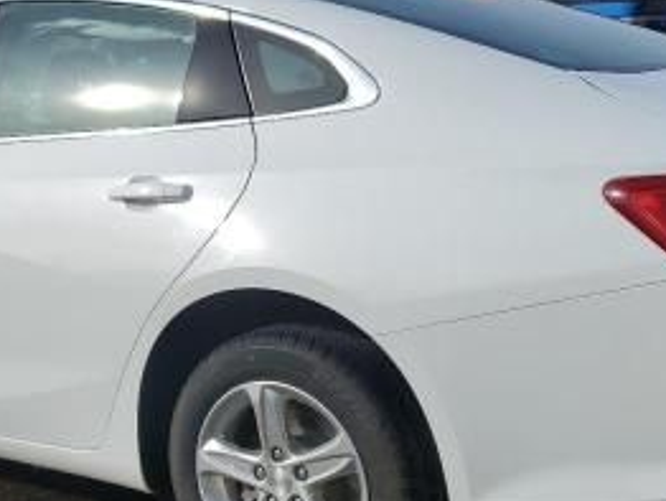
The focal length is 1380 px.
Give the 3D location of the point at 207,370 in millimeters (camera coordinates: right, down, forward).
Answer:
(-316, 300, 3447)

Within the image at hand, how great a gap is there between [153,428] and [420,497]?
83 cm

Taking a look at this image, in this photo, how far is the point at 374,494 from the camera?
10.6ft

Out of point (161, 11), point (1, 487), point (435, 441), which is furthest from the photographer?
point (1, 487)

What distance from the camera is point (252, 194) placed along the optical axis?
3.34 metres

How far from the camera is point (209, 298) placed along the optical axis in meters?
3.40

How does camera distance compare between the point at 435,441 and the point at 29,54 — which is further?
the point at 29,54

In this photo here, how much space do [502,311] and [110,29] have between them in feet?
4.89

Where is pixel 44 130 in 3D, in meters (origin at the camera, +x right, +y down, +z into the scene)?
(-0.80, -0.33, 3.81)

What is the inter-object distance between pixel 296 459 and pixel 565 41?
1289mm

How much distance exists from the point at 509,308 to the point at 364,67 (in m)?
0.74

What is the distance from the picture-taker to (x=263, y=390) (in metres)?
3.37

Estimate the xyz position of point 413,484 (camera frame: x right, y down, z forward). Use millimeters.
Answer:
(183, 539, 3187)

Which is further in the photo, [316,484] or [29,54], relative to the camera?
[29,54]

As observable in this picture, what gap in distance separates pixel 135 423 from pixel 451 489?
0.92 m

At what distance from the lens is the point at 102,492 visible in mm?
4472

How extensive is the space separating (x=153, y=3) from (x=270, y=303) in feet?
3.20

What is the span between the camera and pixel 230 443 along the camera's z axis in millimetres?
3486

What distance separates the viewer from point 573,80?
3.25m

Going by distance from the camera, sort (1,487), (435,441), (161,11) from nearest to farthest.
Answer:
(435,441) → (161,11) → (1,487)

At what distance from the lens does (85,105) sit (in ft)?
12.4

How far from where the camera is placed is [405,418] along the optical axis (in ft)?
10.5

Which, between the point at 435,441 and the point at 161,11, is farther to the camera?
the point at 161,11
